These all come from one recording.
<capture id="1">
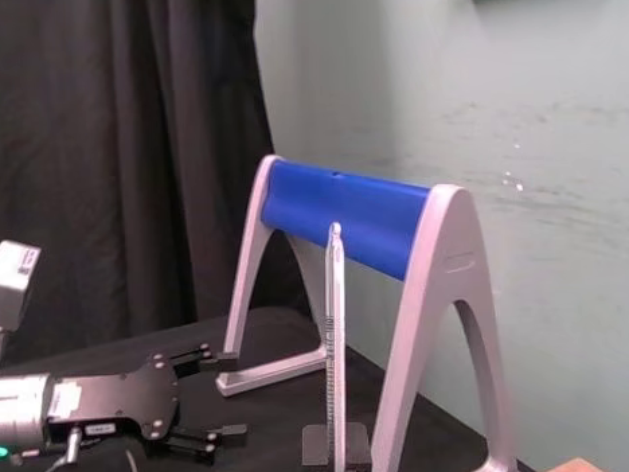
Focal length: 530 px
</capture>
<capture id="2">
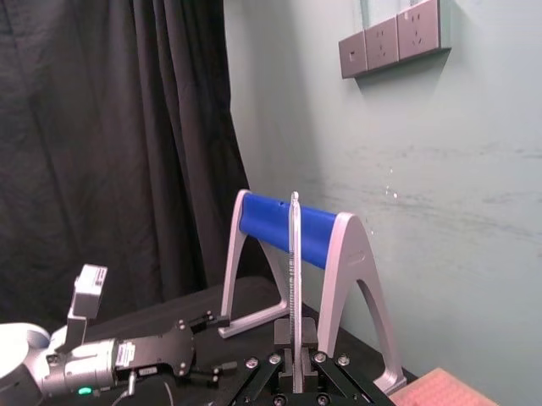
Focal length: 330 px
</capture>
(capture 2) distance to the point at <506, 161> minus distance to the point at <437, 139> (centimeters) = -10.0
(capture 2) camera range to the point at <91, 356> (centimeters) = 40.0
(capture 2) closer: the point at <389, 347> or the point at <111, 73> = point at <389, 347>
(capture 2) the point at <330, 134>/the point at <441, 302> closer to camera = point at <441, 302>
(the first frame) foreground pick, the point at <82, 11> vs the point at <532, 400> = point at <532, 400>
